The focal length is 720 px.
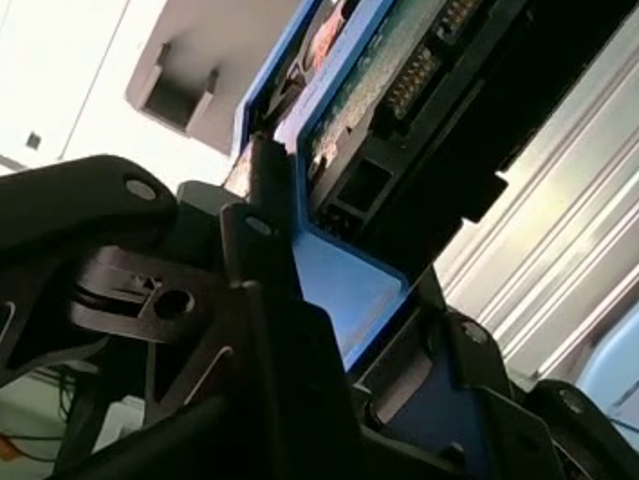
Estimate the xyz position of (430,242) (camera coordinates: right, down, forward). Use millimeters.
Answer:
(21, 1, 141)

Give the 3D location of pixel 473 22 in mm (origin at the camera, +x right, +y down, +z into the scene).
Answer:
(26, -37, 124)

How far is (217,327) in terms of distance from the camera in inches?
4.02

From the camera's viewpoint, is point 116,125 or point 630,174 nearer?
point 116,125

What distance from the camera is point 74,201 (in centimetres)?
10.1

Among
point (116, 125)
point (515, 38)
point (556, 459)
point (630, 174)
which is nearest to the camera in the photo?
point (556, 459)

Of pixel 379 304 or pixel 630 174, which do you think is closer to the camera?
pixel 379 304

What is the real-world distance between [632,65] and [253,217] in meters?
0.425

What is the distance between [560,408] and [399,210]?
46 millimetres

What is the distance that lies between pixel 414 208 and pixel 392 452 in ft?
0.187

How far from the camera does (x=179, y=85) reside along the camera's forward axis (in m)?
0.453

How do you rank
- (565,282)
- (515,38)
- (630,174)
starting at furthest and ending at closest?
1. (565,282)
2. (630,174)
3. (515,38)

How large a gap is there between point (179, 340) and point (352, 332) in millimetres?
42

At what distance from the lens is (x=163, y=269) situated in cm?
10.8

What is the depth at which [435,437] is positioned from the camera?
113mm

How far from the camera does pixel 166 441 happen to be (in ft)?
0.255

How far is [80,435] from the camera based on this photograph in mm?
1242

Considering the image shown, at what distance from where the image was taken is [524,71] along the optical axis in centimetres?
12.7

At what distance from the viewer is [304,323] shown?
0.318 feet

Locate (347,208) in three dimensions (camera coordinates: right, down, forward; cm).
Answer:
(0.5, -0.6, 13.9)

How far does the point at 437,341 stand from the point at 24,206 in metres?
0.074

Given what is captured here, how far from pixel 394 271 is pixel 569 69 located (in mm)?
47

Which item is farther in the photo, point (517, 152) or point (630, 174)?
point (630, 174)
